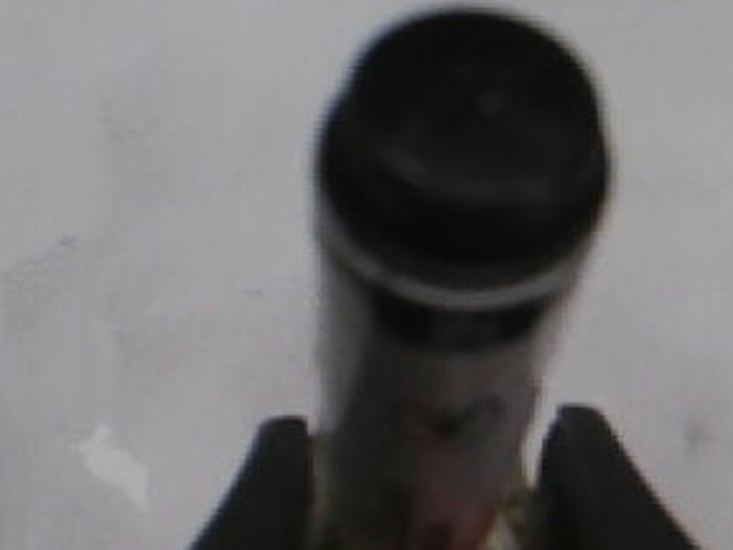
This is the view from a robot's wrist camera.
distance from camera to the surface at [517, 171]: 73 mm
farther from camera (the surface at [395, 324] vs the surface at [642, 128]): the surface at [642, 128]
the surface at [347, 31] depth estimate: 239 mm
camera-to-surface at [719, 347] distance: 201 mm
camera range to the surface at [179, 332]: 228 mm
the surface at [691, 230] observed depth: 209 mm
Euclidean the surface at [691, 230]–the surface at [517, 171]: 143 mm
